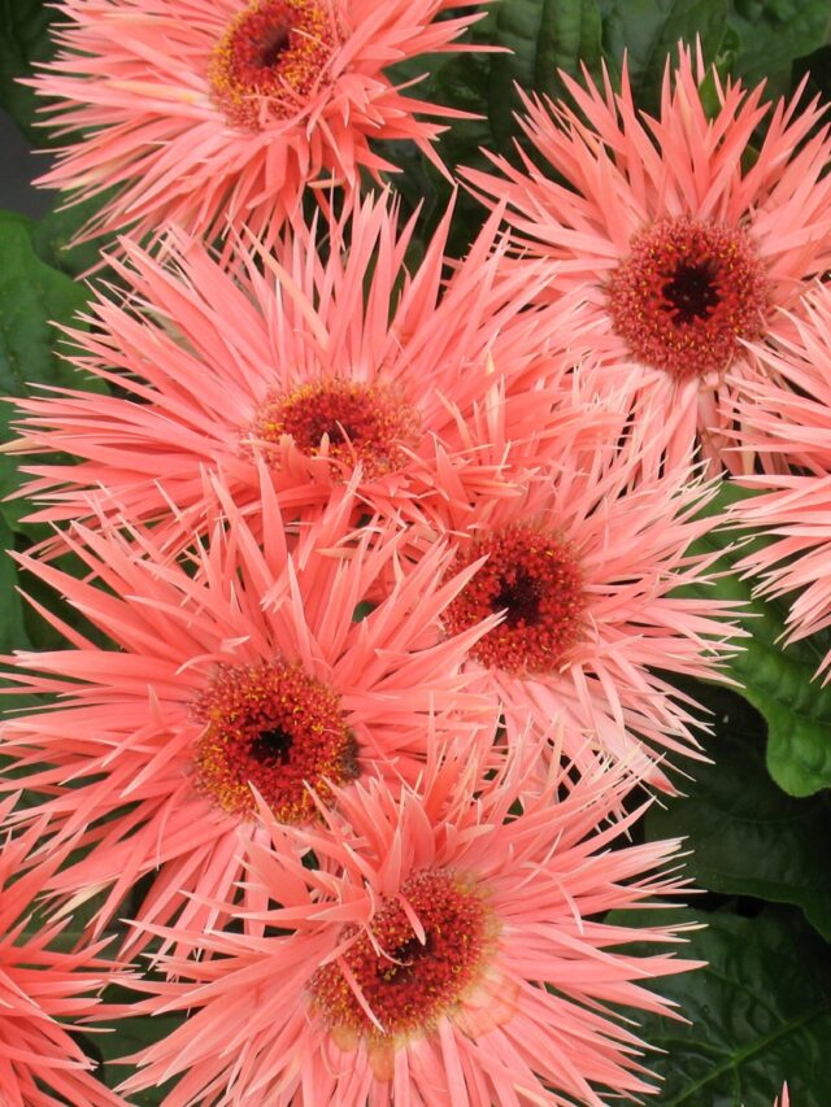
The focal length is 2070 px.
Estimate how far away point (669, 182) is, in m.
0.36
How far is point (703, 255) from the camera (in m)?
0.36
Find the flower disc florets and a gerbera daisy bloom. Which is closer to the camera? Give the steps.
Flower disc florets: at (407, 961), depth: about 30.8 cm
Gerbera daisy bloom: at (309, 379), depth: about 35.0 cm
Compare the depths: 30.8 < 35.0
Closer to the camera: flower disc florets
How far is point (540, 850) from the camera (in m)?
0.30
